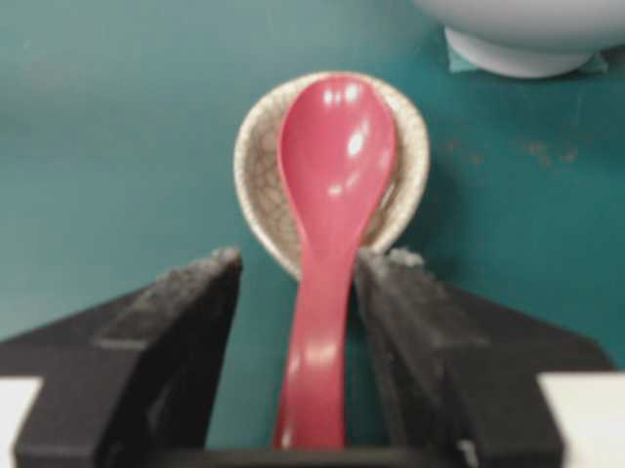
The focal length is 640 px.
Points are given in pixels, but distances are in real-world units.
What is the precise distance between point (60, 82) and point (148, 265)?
12.1cm

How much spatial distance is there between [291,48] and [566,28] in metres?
0.127

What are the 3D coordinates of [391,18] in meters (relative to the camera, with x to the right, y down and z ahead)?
(0.040, -0.109, 0.308)

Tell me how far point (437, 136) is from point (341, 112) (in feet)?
0.172

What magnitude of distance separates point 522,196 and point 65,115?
19.2 centimetres

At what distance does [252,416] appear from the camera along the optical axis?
0.185 metres

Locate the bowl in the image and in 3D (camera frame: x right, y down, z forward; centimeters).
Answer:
(526, 34), at (7.7, -7.4, 22.4)

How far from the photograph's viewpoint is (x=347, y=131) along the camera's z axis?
0.715 ft

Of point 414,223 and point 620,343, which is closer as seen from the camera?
point 620,343

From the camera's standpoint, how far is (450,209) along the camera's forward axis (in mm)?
230

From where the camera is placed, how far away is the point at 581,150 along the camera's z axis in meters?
0.245

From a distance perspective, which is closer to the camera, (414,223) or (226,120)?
(414,223)

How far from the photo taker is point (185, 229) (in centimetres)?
23.2

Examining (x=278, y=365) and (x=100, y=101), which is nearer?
(x=278, y=365)

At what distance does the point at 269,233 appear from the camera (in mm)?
198

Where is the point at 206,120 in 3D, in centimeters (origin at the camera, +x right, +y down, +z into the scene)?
(-4.3, -5.2, 27.0)

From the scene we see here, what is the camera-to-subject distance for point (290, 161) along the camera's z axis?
0.696 feet

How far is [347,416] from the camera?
0.183 metres
